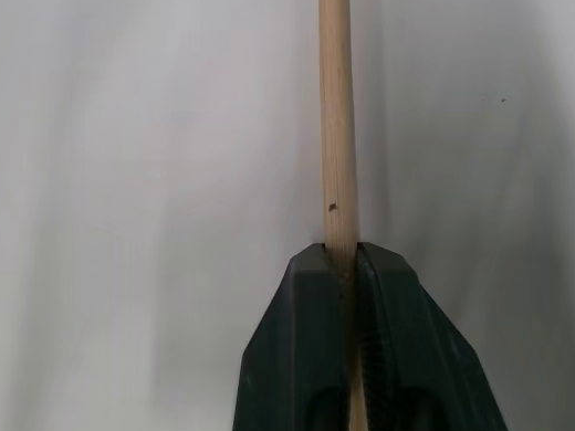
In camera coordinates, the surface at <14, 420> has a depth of 96 millimeters.
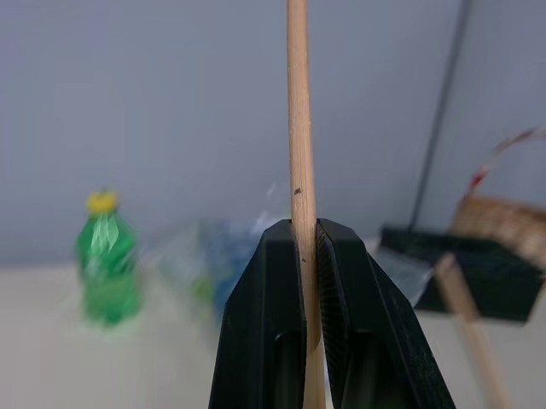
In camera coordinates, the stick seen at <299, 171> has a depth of 98 millimeters.
